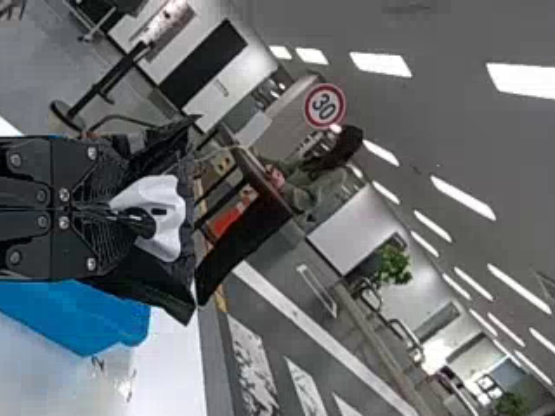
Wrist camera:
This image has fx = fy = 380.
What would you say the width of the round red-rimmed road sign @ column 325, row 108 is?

approximately 0.448 metres

